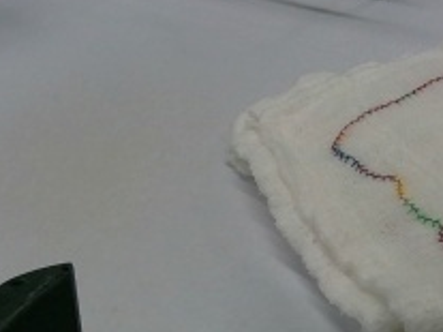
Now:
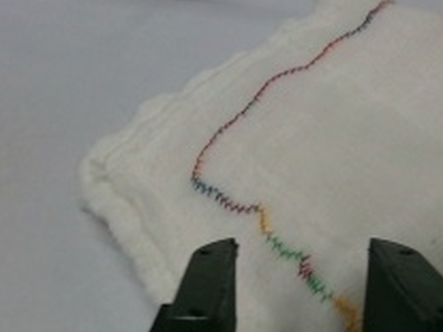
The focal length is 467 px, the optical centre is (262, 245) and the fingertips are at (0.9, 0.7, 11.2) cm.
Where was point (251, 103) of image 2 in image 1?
[408, 95]
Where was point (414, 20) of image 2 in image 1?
out of view
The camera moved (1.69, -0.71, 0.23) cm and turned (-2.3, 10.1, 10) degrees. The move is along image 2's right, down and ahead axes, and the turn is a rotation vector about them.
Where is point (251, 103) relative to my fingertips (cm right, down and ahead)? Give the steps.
Same point in image 1: (408, 95)
Lens distortion: small
With the camera's turn undone = (408, 95) rotated by (2.3, -10.1, -10) degrees = (294, 64)
Parallax in x = 294 - 251 = 43 px
Pixels from centre = 294 - 262 = 32 px
Depth = (focal length * move right - pixels from centre * move ahead) / parallax = (467 * 1.69 - 32 * 0.23) / 43 = (789.23 - 7.36) / 43 = 781.87 / 43 = 18.2 cm
Right of the camera = (x - centre x) * depth / focal length = (251 - 262) * 18.2 / 467 = -0.4 cm
Down from the camera = (y - centre y) * depth / focal length = (103 - 245) * 18.2 / 467 = -5.5 cm
From the fingertips = (right, down, depth) - fingertips = (-0.4, -5.5, 18.2) - (0.9, 0.7, 11.2) = (-1.3, -6.2, 7.0) cm
Would closing now pinch that exact spot? no
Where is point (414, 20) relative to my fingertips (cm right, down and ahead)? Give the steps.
Same point in image 1: out of view, so can't triangulate
Depth: about 16.9 cm
Right of the camera = (x - centre x) * depth / focal length = (414 - 262) * 16.9 / 467 = 5.5 cm
Down from the camera = (y - centre y) * depth / focal length = (20 - 245) * 16.9 / 467 = -8.1 cm
From the fingertips = (right, down, depth) - fingertips = (5.5, -8.1, 16.9) - (0.9, 0.7, 11.2) = (4.6, -8.8, 5.7) cm
Would closing now pinch that exact spot? no
